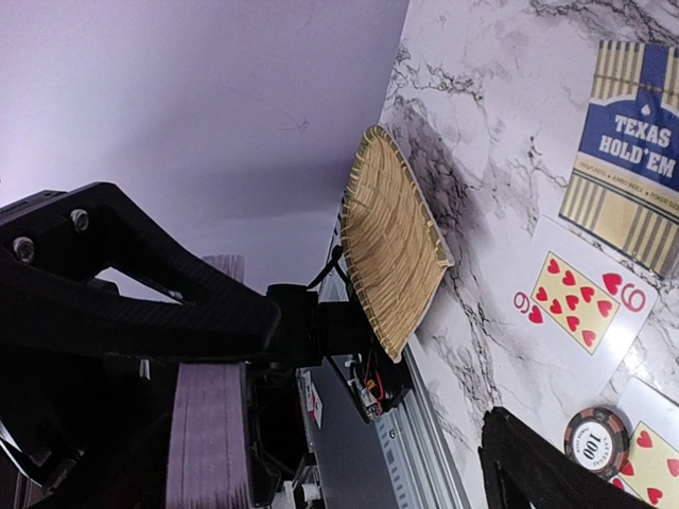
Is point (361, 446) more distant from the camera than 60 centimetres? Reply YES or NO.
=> NO
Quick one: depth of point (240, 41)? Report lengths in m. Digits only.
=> 0.379
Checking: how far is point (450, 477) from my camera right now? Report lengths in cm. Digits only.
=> 25.2
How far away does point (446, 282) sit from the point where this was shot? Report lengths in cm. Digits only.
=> 28.8
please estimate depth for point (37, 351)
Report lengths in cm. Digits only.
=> 8.4
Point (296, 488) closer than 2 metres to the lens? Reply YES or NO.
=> YES
